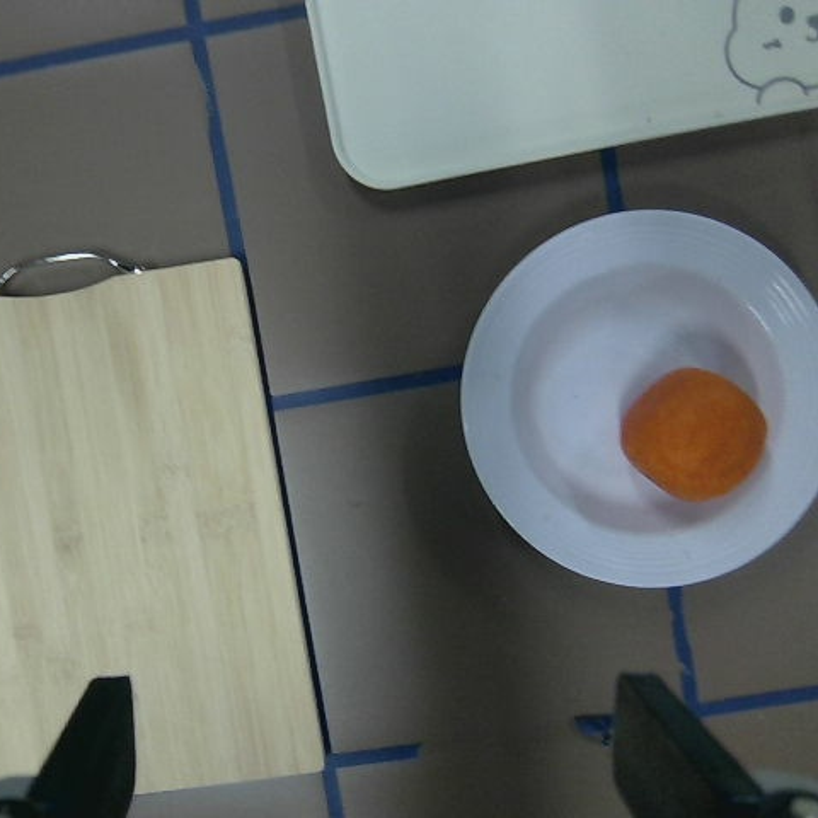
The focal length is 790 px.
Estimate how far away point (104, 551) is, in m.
0.516
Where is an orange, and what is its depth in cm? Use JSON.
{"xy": [694, 433], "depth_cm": 44.5}
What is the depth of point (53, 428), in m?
0.515
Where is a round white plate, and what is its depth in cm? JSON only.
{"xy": [633, 297], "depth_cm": 48.5}
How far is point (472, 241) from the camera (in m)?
0.502
